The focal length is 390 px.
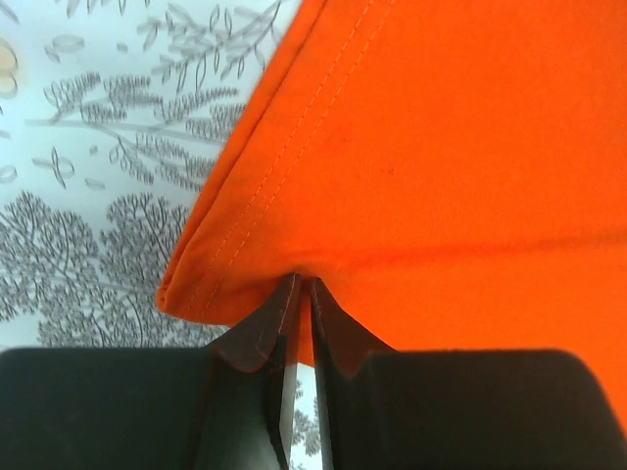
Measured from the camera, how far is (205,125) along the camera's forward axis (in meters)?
0.128

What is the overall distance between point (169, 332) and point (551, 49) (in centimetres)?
17.1

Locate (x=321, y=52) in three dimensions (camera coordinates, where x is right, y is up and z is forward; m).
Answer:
(0.005, 0.059, 0.121)

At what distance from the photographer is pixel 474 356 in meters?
0.033

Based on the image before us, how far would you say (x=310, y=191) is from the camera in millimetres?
136

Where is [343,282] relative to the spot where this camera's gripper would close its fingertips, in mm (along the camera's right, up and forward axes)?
(16, 1, -1)

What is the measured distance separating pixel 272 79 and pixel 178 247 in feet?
0.223

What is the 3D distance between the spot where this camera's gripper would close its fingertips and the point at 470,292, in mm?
68

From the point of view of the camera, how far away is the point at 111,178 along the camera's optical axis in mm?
133

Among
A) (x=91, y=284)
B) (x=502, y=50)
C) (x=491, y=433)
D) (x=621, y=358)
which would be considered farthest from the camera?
(x=621, y=358)

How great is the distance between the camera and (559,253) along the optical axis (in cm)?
14.9

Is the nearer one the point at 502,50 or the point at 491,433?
the point at 491,433

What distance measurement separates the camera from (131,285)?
148 mm

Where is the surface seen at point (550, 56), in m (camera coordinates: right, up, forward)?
(0.080, 0.060, 0.124)

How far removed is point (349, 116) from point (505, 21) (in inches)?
2.23

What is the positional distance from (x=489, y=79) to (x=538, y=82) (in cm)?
1.7

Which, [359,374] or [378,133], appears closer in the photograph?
[359,374]

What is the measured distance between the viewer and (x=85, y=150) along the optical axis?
0.424 feet

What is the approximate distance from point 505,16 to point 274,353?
0.123 m

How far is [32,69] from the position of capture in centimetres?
11.9

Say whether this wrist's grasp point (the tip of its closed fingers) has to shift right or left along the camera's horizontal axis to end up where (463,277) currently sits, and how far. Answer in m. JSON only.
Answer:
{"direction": "right", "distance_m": 0.064}

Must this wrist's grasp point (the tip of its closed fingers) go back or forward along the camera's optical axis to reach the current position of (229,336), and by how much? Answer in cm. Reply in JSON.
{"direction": "back", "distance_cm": 6.3}

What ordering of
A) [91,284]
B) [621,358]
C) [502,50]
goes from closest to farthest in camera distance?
[502,50] < [91,284] < [621,358]

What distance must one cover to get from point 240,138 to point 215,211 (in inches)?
1.07

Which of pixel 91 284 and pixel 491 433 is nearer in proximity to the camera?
pixel 491 433

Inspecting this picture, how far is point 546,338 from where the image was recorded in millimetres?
163

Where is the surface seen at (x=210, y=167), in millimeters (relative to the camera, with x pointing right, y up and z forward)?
(-33, 25, 134)
